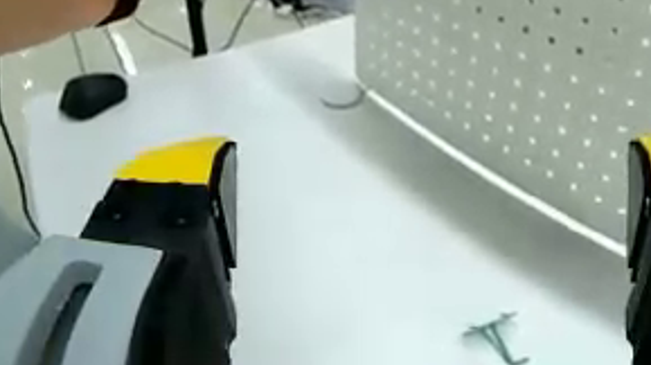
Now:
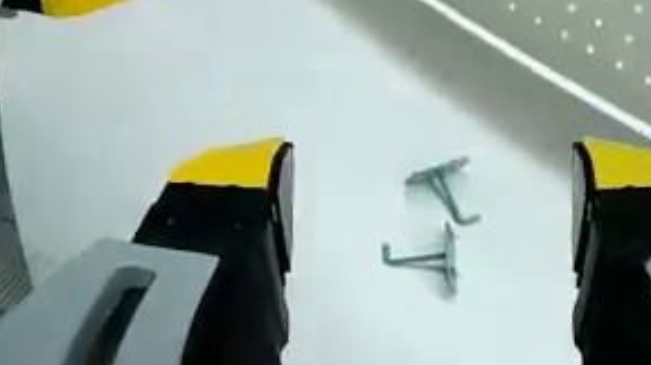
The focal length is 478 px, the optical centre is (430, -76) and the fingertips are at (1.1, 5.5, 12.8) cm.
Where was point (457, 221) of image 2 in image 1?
[509, 363]
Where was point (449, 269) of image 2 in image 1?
out of view
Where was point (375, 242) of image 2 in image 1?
out of view
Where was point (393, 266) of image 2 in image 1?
out of view
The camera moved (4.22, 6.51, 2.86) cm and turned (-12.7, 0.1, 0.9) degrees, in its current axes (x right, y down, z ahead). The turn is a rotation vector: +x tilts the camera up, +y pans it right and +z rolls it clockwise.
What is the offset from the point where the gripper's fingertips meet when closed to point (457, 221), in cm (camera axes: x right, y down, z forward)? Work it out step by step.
Match in image 1: (509, 363)
Lens distortion: too large to triangulate
Depth ~ 25.2 cm
Right of the camera ~ 1.6 cm
Down from the camera ~ 18.2 cm
Offset = (right, down, depth) - fingertips = (1.6, 18.2, 25.2) - (1.1, 5.5, 12.8) = (0.5, 12.7, 12.4) cm
Between the fingers? no
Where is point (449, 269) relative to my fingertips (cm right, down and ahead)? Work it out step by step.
Match in image 1: out of view, so can't triangulate
Depth ~ 21.2 cm
Right of the camera ~ 1.0 cm
Down from the camera ~ 18.9 cm
Offset = (right, down, depth) - fingertips = (1.0, 18.9, 21.2) - (1.1, 5.5, 12.8) = (-0.1, 13.4, 8.4) cm
Between the fingers? no
